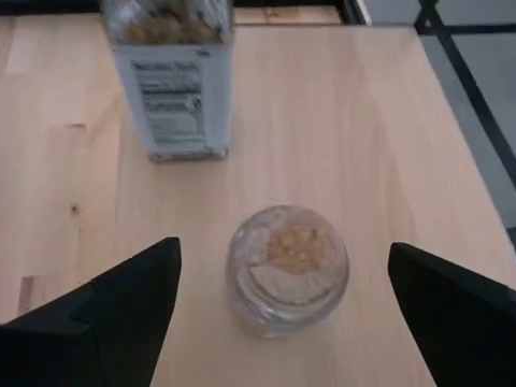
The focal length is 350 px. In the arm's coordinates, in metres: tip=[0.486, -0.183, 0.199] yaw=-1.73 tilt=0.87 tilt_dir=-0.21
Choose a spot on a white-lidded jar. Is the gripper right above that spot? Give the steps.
White-lidded jar: pixel (170, 80)
Going straight down, the gripper lands at: (270, 295)
Error right in the image ≈ -0.042 m
Error up in the image ≈ 0.061 m
Image right, in the arm's axes = (cos(yaw), sin(yaw)) = (cos(-1.73), sin(-1.73)) = (-0.159, -0.987)
Image up, in the arm's axes = (-sin(yaw), cos(yaw)) = (0.987, -0.159)
Move = error right × image right + error up × image up = -0.042 × (-0.159, -0.987) + 0.061 × (0.987, -0.159) = (0.067, 0.032) m
Goal = tip + move = (0.486, -0.183) + (0.067, 0.032) = (0.553, -0.151) m
Distance to move = √(0.067² + 0.032²) = 0.074 m
Lined up (within 0.02 m)? 0.074 ≥ 0.02, so no
